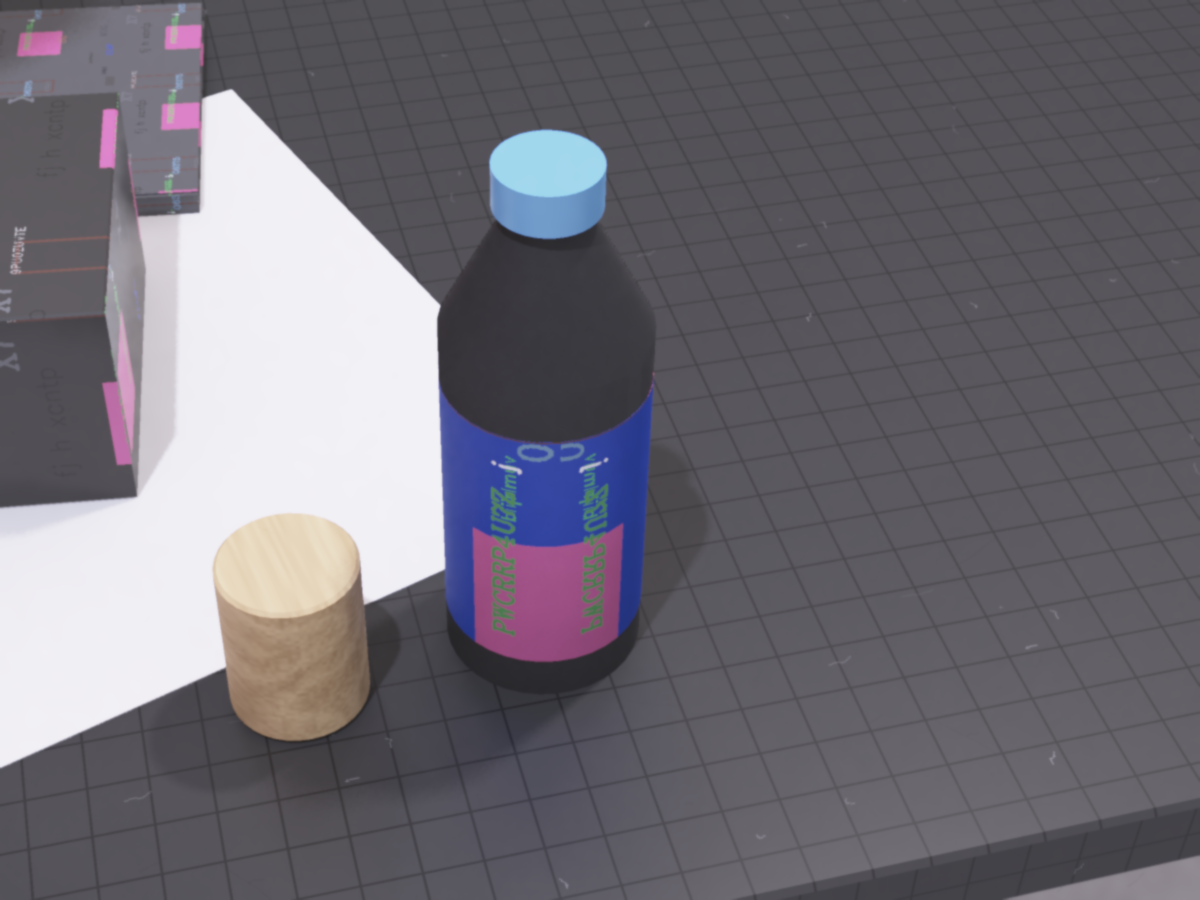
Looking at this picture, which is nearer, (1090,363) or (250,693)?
(250,693)

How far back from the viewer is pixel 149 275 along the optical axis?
0.765m

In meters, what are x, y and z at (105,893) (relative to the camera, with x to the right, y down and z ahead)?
(-0.137, 0.123, 0.561)

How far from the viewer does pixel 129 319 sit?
2.275 ft

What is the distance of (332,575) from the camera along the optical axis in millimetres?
576

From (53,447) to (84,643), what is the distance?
0.226 ft

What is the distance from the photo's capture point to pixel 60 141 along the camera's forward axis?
690 mm

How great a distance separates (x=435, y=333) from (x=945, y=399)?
0.611ft

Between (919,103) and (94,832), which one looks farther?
(919,103)

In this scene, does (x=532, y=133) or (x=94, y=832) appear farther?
(x=94, y=832)

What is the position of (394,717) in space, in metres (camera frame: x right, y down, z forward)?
(-0.062, 0.080, 0.611)

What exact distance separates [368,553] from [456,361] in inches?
5.26

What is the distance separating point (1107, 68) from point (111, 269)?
464 mm

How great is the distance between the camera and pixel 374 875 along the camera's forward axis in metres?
0.568

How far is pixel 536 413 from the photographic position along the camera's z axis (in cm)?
54.2

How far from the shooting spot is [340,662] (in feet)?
1.926

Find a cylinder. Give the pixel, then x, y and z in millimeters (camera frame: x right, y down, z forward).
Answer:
[292,625], at (-86, 49, 567)

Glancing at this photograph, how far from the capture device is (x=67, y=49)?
33.95 inches
